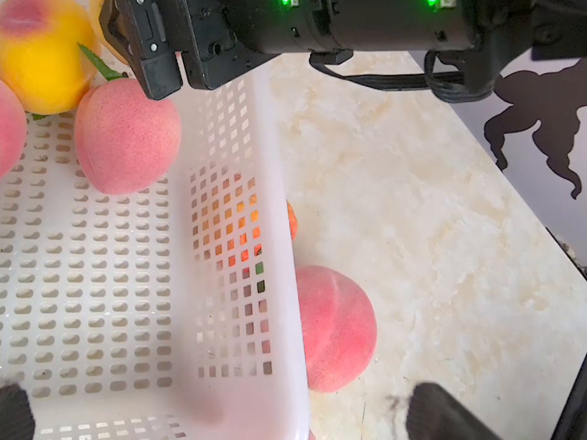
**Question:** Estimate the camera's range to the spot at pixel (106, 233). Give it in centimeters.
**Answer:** 28

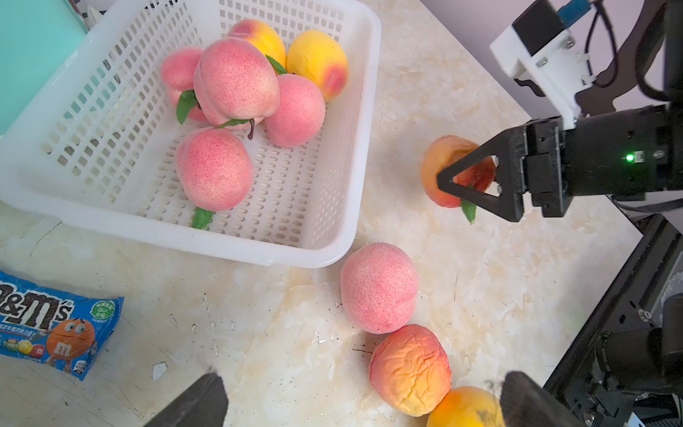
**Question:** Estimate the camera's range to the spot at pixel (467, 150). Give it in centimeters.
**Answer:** 28

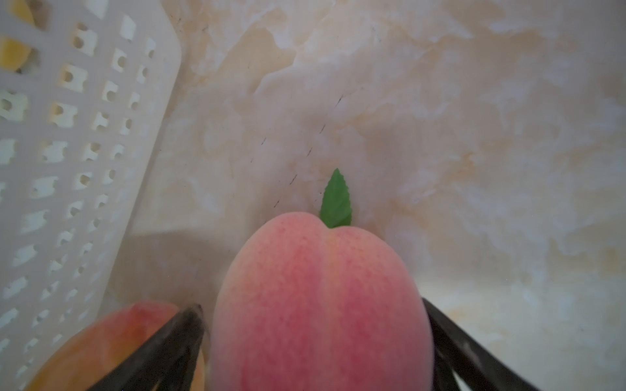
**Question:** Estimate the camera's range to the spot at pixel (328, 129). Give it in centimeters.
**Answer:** 12

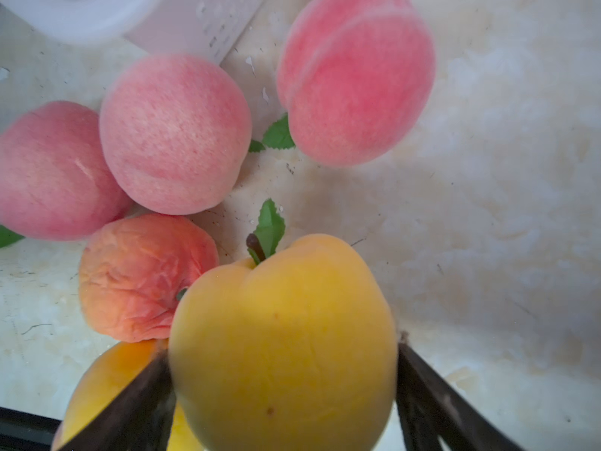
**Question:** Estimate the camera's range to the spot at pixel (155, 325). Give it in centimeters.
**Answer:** 13

